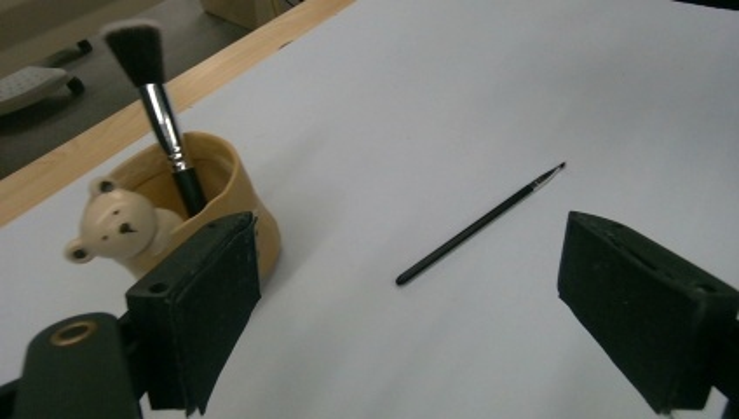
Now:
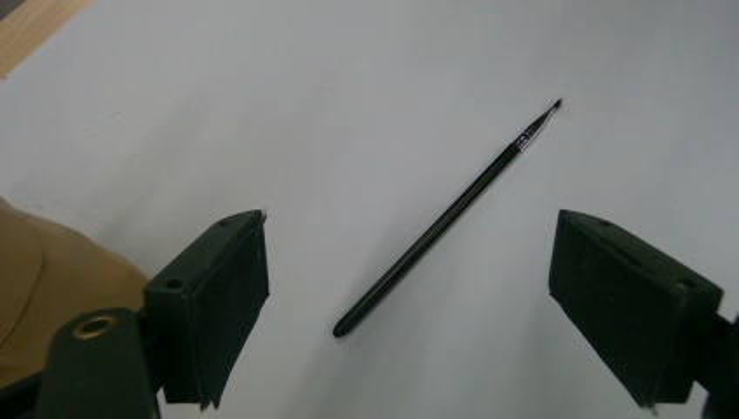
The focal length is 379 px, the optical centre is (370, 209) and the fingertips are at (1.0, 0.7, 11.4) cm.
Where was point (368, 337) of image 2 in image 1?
[418, 288]
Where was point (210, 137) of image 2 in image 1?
[321, 157]
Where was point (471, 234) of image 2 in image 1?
[494, 237]
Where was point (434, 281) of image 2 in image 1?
[465, 265]
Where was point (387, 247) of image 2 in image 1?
[436, 237]
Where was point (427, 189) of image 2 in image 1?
[466, 206]
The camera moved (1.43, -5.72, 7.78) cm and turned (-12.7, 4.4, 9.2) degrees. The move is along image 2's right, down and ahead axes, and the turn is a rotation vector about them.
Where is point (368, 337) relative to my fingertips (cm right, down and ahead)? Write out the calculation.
Same point in image 1: (418, 288)
Lens distortion: small
With the camera's turn undone = (418, 288) rotated by (12.7, -4.4, -9.2) degrees = (393, 197)
Shift in y = 197 - 337 = -140 px
Pixels from centre = 197 - 209 = -12 px
Depth = (focal length * move down - pixels from centre * move ahead) / shift = (379 * (-5.72) - (-12) * 7.78) / (-140) = (-2167.88 - (-93.36)) / (-140) = -2074.52 / (-140) = 14.8 cm
Right of the camera = (x - centre x) * depth / focal length = (368 - 370) * 14.8 / 379 = -0.1 cm
Down from the camera = (y - centre y) * depth / focal length = (337 - 209) * 14.8 / 379 = 5.0 cm
Offset = (right, down, depth) - fingertips = (-0.1, 5.0, 14.8) - (1.0, 0.7, 11.4) = (-1.1, 4.3, 3.4) cm
Is that point where the fingertips would close? no
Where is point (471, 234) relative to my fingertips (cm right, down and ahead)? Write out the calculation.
Same point in image 1: (494, 237)
Lens distortion: small
With the camera's turn undone = (494, 237) rotated by (12.7, -4.4, -9.2) degrees = (460, 135)
Shift in y = 135 - 234 = -99 px
Pixels from centre = 135 - 209 = -74 px
Depth = (focal length * move down - pixels from centre * move ahead) / shift = (379 * (-5.72) - (-74) * 7.78) / (-99) = (-2167.88 - (-575.72)) / (-99) = -1592.16 / (-99) = 16.1 cm
Right of the camera = (x - centre x) * depth / focal length = (471 - 370) * 16.1 / 379 = 4.3 cm
Down from the camera = (y - centre y) * depth / focal length = (234 - 209) * 16.1 / 379 = 1.1 cm
Offset = (right, down, depth) - fingertips = (4.3, 1.1, 16.1) - (1.0, 0.7, 11.4) = (3.3, 0.4, 4.7) cm
Is that point where the fingertips would close? no
